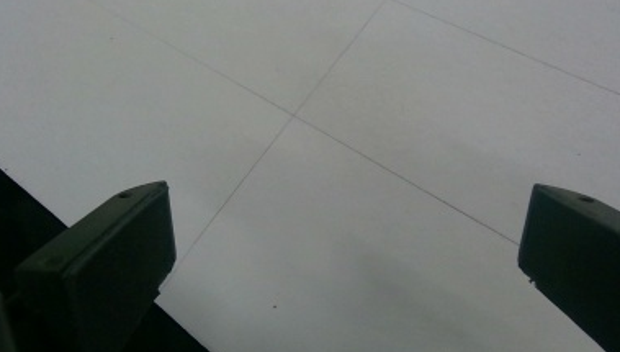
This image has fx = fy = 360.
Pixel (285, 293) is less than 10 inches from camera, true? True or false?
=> true
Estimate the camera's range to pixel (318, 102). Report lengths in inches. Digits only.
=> 7.3
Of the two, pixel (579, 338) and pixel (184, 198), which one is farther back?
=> pixel (184, 198)
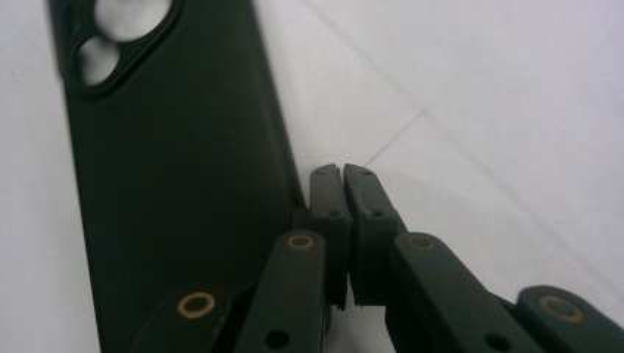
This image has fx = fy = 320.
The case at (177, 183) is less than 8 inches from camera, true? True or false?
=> true
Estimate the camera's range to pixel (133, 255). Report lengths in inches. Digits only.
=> 3.9
